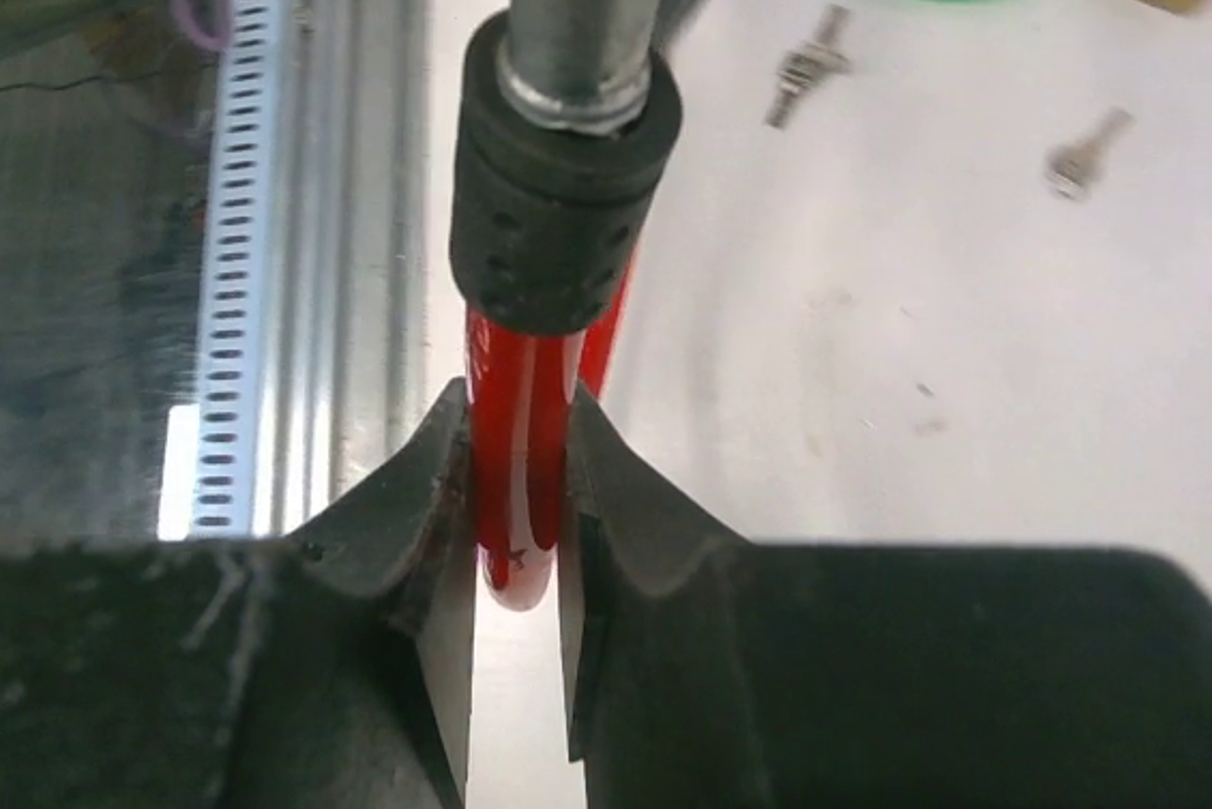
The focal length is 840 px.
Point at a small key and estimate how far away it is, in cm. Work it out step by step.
Pixel: (1075, 164)
Edge pixels: (1056, 192), (1109, 113)
Size in pixels = √((1109 - 1056)² + (192 - 113)²) = 95 px
Real size ≈ 4.5 cm
Distance from the camera = focal length × real size / size in pixels = 840 × 4.5 / 95 = 39.8 cm
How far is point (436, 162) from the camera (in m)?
0.44
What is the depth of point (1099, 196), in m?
0.37
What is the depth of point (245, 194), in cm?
46.5
